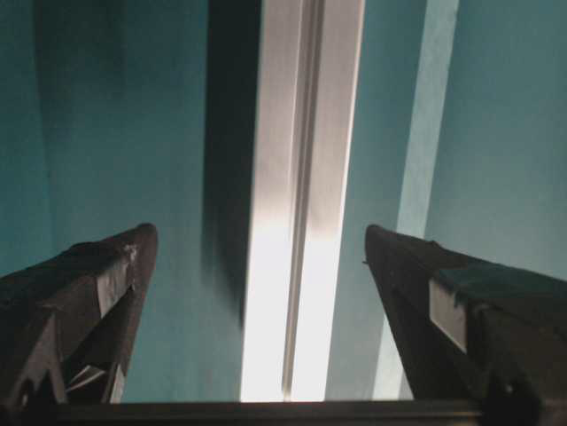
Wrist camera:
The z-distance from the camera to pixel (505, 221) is 22.6 cm.
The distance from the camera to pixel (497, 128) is 21.7 cm.
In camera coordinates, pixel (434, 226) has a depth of 22.9 cm.
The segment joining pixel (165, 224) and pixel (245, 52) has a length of 7.2 cm.
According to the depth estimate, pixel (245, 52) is 20.3 cm from the camera.
